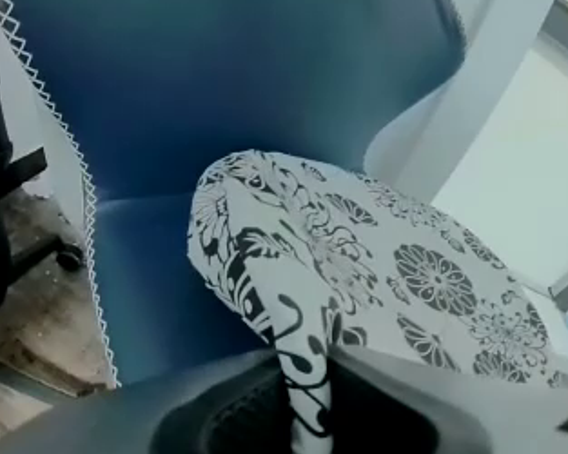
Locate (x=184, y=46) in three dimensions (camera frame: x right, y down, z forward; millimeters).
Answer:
(-76, -132, 174)

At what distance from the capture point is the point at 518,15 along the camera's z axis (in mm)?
273

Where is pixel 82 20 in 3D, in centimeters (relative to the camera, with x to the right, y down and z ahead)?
(-12.2, -11.8, 11.7)

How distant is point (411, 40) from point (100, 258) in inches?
15.75

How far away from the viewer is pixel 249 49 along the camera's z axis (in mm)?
205

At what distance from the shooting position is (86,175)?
8.38 inches

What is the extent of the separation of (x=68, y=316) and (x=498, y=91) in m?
0.98

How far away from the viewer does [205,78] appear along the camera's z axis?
20.3cm

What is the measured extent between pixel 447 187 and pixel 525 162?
10.84 inches

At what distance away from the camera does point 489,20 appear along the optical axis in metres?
0.30

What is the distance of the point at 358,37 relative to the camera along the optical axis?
24.5cm

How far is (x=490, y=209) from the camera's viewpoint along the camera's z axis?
2.674 ft

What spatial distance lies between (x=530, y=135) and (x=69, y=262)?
52.57 inches

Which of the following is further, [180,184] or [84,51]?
[180,184]

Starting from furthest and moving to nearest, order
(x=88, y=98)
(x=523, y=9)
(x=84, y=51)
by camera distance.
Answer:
(x=523, y=9), (x=88, y=98), (x=84, y=51)

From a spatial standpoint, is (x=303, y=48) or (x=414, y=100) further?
(x=414, y=100)

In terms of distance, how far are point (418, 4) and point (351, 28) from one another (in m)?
0.11

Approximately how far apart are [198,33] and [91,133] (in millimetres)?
115

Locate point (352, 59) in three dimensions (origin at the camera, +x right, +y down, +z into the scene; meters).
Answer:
(0.073, -0.183, 0.260)

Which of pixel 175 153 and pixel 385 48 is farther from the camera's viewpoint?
pixel 385 48

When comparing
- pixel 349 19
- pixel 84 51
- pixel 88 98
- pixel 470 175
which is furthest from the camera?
pixel 470 175

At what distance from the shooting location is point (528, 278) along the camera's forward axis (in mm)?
911

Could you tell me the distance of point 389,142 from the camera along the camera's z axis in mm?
502
